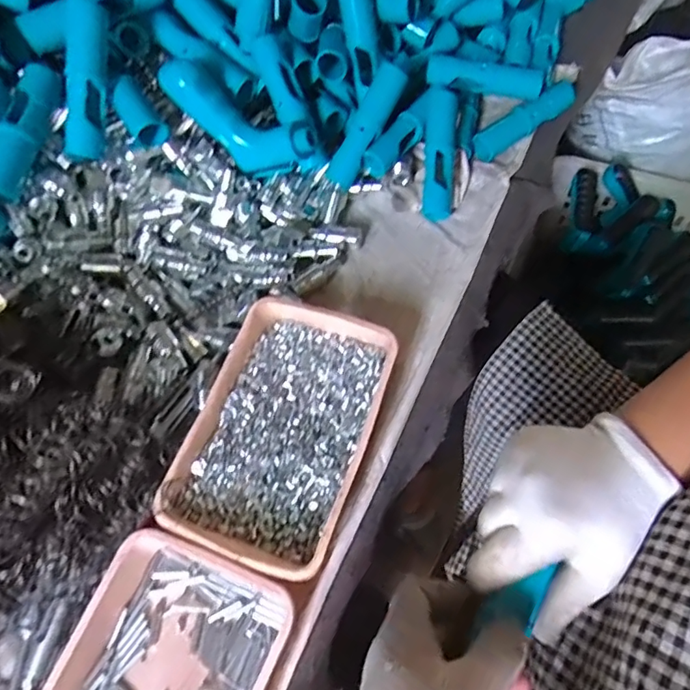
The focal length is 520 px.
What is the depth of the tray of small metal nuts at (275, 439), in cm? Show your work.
Edges: (332, 312), (232, 560)
Physical size ≈ 21.8 cm
Size in the image = √((332 - 232)² + (560 - 312)²) = 267 px
Distance = focal length × physical size / size in the image = 520 × 21.8 / 267 = 42.5 cm
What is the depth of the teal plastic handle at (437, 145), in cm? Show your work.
Edges: (442, 85), (436, 222)
Physical size ≈ 13.7 cm
Size in the image = √((442 - 436)² + (222 - 85)²) = 137 px
Distance = focal length × physical size / size in the image = 520 × 13.7 / 137 = 52.0 cm
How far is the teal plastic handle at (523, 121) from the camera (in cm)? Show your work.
Edges: (473, 154), (573, 86)
Physical size ≈ 12.8 cm
Size in the image = √((573 - 473)² + (154 - 86)²) = 121 px
Distance = focal length × physical size / size in the image = 520 × 12.8 / 121 = 55.0 cm
